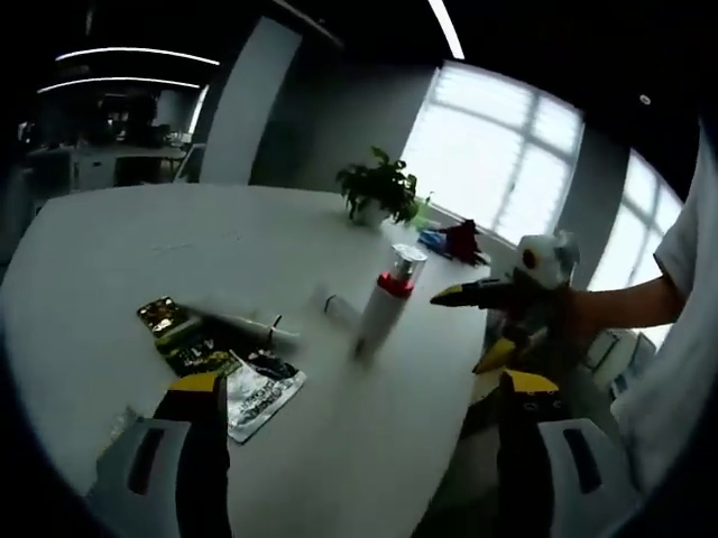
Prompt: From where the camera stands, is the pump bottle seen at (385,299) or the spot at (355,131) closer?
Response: the pump bottle seen at (385,299)

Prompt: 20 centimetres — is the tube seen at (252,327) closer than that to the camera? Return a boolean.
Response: false

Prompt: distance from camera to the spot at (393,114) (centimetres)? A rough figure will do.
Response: 230 centimetres

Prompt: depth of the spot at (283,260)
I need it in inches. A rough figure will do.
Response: 20 inches

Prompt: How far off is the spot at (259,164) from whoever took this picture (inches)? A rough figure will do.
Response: 129 inches

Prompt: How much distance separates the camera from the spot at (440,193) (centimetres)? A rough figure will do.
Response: 234 centimetres

